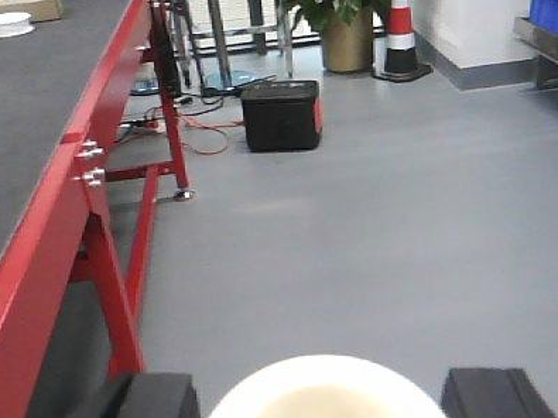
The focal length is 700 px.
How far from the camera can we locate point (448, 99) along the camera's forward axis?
10.415 feet

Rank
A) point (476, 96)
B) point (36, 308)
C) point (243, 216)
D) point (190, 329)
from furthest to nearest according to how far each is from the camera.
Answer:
1. point (476, 96)
2. point (243, 216)
3. point (190, 329)
4. point (36, 308)

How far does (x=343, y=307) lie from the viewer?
192.2 cm

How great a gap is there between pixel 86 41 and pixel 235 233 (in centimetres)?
85.9

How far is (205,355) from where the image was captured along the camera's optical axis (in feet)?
5.945

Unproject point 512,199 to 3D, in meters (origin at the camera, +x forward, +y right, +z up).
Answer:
(2.335, 0.787, 0.031)

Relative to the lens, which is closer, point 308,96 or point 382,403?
point 382,403

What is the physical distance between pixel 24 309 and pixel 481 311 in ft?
4.445

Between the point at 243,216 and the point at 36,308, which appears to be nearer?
the point at 36,308

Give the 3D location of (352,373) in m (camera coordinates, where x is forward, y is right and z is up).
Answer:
(0.111, 0.012, -0.026)

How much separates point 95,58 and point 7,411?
110.1cm

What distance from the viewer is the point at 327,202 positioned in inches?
96.70

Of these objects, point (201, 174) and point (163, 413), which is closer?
point (163, 413)

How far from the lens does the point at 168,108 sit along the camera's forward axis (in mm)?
2430

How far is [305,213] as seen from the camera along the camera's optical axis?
2401mm

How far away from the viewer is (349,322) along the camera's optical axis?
186.3cm

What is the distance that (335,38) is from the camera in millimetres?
3504

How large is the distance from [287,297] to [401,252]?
40.1 cm

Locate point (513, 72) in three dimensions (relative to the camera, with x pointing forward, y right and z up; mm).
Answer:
(3186, 1077, 627)

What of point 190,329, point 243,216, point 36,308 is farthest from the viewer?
point 243,216

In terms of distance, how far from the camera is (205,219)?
7.994 feet

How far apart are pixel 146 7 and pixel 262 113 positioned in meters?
0.726

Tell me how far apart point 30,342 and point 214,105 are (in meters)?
2.666
